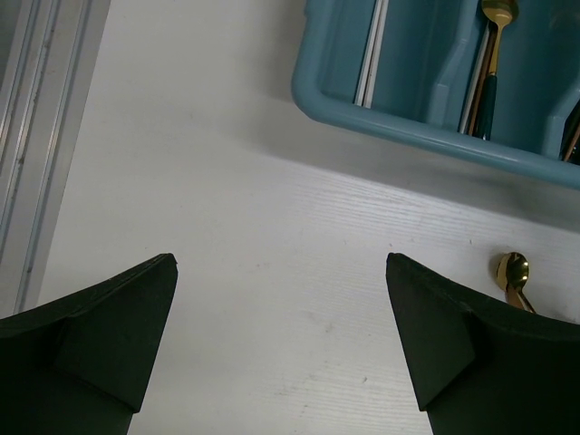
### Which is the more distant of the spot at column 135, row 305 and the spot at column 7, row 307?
the spot at column 7, row 307

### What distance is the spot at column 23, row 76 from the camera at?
352 mm

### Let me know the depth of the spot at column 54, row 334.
76 mm

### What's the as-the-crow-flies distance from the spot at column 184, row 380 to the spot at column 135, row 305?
266 mm

